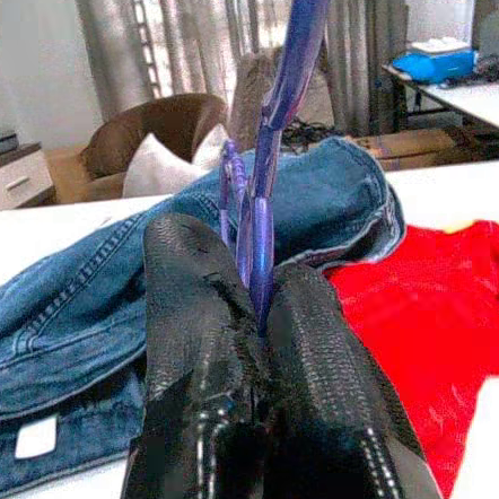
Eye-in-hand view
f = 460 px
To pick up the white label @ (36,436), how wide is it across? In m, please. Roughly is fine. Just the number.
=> 0.02
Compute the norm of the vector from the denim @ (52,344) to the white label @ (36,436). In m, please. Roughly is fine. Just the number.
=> 0.05
